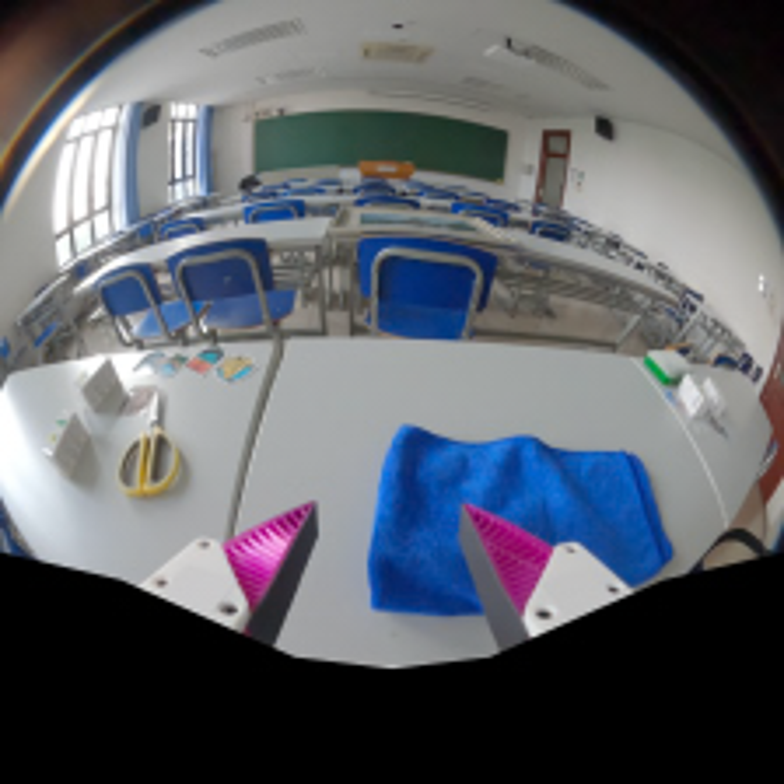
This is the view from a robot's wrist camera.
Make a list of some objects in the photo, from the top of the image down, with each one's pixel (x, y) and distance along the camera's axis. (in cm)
- green chalkboard: [446, 145], 504.2 cm
- blue chair: [274, 208], 150.9 cm
- blue chair: [491, 215], 161.6 cm
- blue chair: [176, 229], 132.5 cm
- blue chair: [544, 229], 166.6 cm
- blue chair: [236, 281], 84.2 cm
- blue chair: [418, 288], 83.2 cm
- colorful sticker: [208, 358], 35.6 cm
- colorful sticker: [232, 369], 34.4 cm
- yellow-handled scissors: [138, 470], 21.1 cm
- blue towel: [603, 502], 22.3 cm

